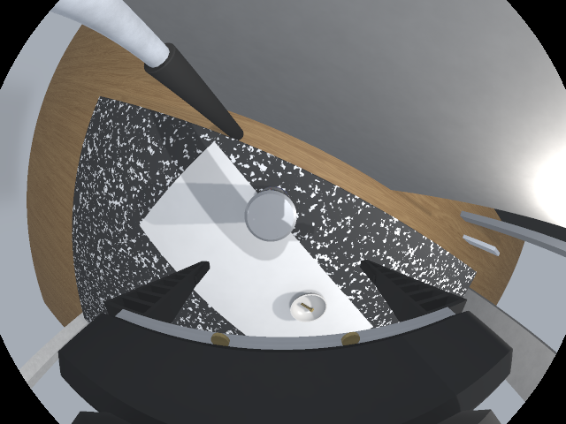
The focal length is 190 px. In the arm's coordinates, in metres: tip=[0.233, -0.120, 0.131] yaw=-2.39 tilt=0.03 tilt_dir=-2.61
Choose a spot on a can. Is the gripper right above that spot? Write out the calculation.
Can: pixel (271, 215)
Spot straight below the gripper: (281, 219)
Error right in the picture ≈ -0.014 m
Error up in the picture ≈ 0.006 m
Picture right, in the arm's axes = (cos(yaw), sin(yaw)) = (cos(-2.39), sin(-2.39)) = (-0.731, -0.683)
Picture up, in the arm's axes = (-sin(yaw), cos(yaw)) = (0.683, -0.731)
Move = error right * picture right + error up * picture up = -0.014 * (-0.731, -0.683) + 0.006 * (0.683, -0.731) = (0.014, 0.005) m
Goal = tip + move = (0.233, -0.120) + (0.014, 0.005) = (0.247, -0.115) m
Length of the move = sqrt(0.014^2 + 0.005^2) = 0.015 m
Lined up (within 0.02 m)? 0.015 < 0.02, so yes
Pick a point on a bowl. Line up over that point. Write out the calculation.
Bowl: pixel (309, 302)
Spot straight below the gripper: (281, 219)
Error right in the picture ≈ 0.063 m
Error up in the picture ≈ -0.217 m
Picture right, in the arm's axes = (cos(yaw), sin(yaw)) = (cos(-2.39), sin(-2.39)) = (-0.731, -0.683)
Picture up, in the arm's axes = (-sin(yaw), cos(yaw)) = (0.683, -0.731)
Move = error right * picture right + error up * picture up = 0.063 * (-0.731, -0.683) + (-0.217) * (0.683, -0.731) = (-0.194, 0.116) m
Goal = tip + move = (0.233, -0.120) + (-0.194, 0.116) = (0.039, -0.004) m
Length of the move = sqrt((-0.194)^2 + 0.116^2) = 0.226 m
Lined up before moving (within 0.02 m)? 0.226 >= 0.02, so no
